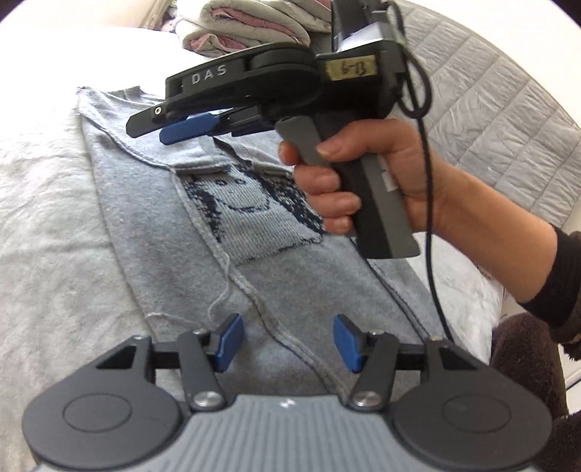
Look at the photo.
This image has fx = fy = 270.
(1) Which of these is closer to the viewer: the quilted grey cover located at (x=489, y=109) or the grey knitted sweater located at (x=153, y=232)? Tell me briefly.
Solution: the grey knitted sweater
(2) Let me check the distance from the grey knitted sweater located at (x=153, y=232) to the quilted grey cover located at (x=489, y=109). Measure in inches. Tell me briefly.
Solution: They're about 38.3 inches apart.
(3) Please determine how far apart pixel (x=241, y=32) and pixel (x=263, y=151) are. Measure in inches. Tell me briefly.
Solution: My estimate is 30.9 inches.
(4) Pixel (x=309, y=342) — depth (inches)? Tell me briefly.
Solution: Estimated at 6.9 inches.
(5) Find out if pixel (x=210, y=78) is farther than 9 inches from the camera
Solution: No
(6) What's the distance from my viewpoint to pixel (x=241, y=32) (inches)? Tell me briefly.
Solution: It's roughly 28.1 inches from the lens.
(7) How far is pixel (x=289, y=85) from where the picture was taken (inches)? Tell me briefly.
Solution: I'd say 4.7 inches.
